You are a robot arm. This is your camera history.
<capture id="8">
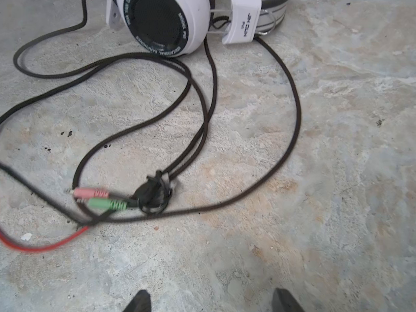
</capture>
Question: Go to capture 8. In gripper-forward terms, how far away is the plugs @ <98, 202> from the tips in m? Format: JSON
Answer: {"estimate_m": 0.11}

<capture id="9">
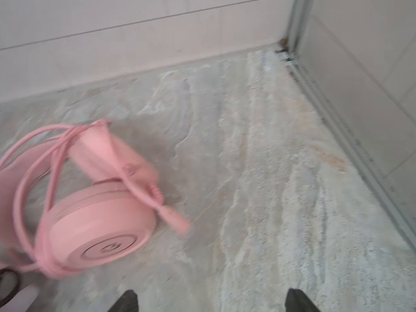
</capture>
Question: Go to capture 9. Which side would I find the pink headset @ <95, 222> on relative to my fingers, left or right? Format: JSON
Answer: {"estimate": "left"}

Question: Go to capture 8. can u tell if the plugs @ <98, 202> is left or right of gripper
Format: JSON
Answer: {"estimate": "left"}

